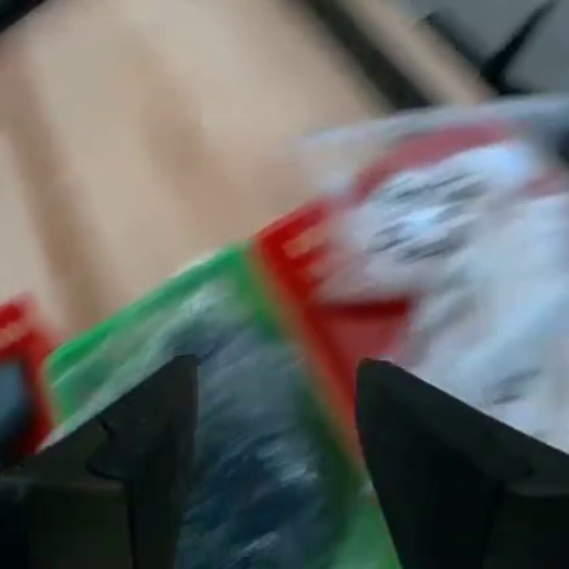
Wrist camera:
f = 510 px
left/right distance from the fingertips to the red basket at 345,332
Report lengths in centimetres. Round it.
About 4 centimetres right.

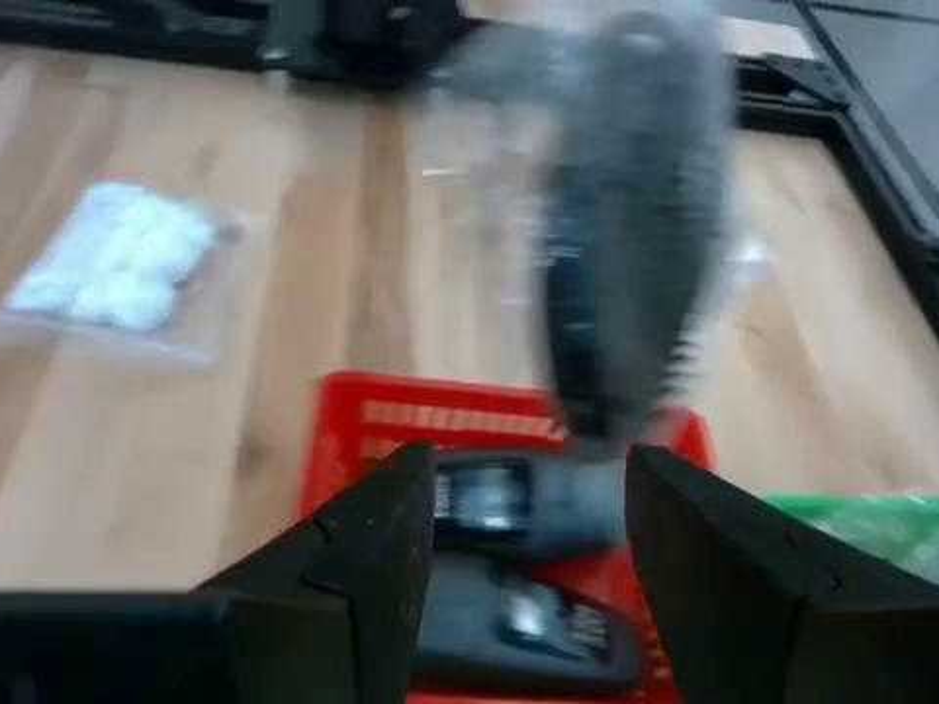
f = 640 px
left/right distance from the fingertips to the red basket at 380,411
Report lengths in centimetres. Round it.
About 5 centimetres left.

